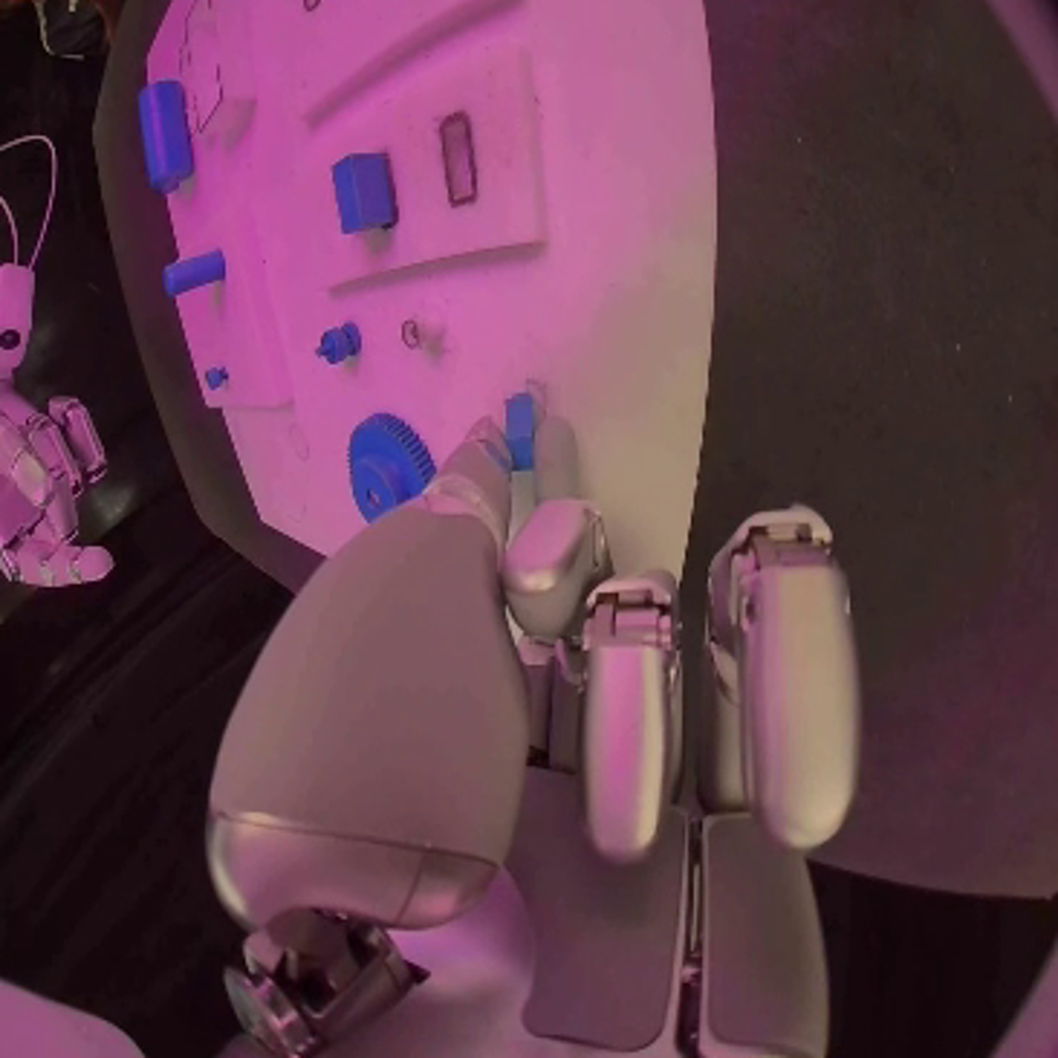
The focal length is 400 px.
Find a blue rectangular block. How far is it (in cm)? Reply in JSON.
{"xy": [365, 195], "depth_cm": 12.1}
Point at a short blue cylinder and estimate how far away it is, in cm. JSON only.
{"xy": [206, 267], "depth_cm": 19.5}
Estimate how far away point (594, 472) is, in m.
0.149
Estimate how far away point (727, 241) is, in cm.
9.0
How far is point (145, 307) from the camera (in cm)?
36.3
